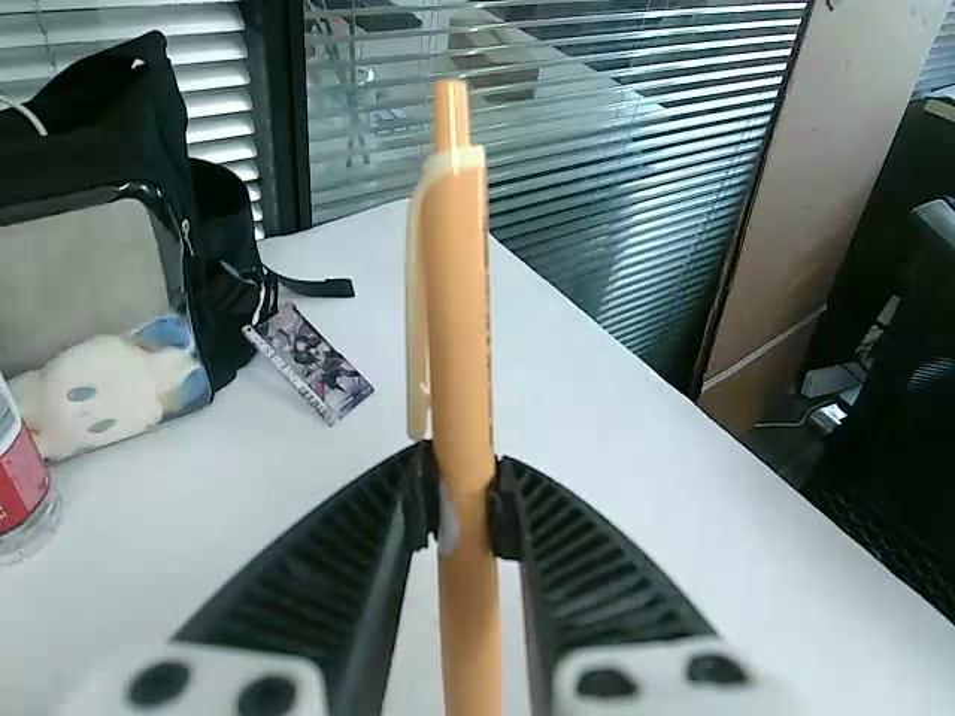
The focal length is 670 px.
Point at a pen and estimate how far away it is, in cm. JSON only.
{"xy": [455, 299], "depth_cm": 12.5}
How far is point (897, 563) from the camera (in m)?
0.594
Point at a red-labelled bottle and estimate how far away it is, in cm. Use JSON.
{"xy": [18, 492], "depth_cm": 37.8}
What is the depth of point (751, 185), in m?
0.990
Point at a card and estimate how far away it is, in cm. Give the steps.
Location: (306, 366)
Edges: (269, 319), (353, 408)
Apparent span = sqrt((353 - 269)^2 + (408 - 319)^2) = 122 px
Actual span ≈ 9.6 cm
Distance = focal length * actual span / apparent span = 670 * 9.6 / 122 = 52.7 cm
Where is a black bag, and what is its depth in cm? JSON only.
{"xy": [120, 224], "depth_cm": 39.2}
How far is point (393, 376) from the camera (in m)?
0.553
